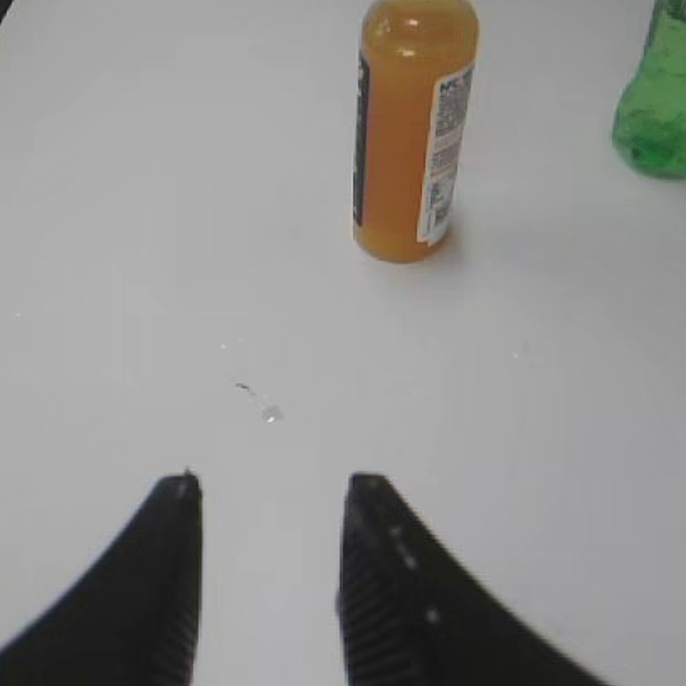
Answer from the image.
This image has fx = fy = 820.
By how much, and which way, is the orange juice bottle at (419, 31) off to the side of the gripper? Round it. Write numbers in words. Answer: right by six centimetres
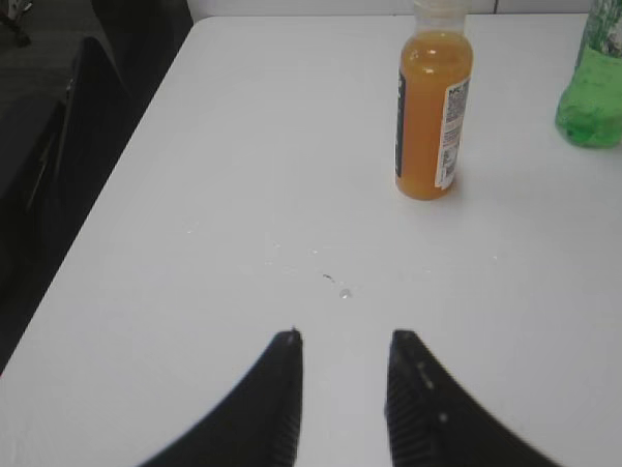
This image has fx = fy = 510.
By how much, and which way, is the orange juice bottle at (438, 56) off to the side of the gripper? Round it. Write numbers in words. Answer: right by seven centimetres
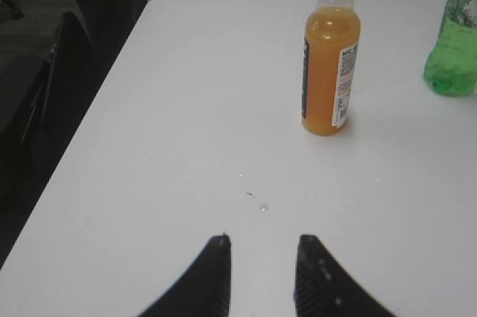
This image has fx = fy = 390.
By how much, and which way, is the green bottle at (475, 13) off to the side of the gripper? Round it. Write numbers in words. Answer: right by twenty-one centimetres
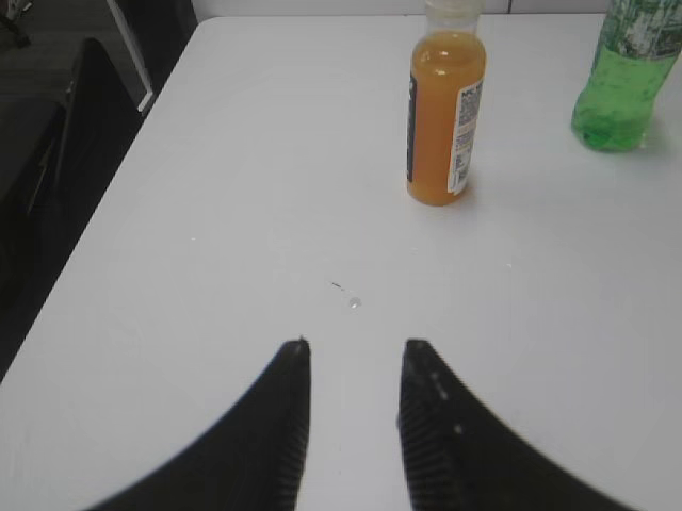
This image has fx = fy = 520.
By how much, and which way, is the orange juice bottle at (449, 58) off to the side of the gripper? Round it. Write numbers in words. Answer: right by six centimetres
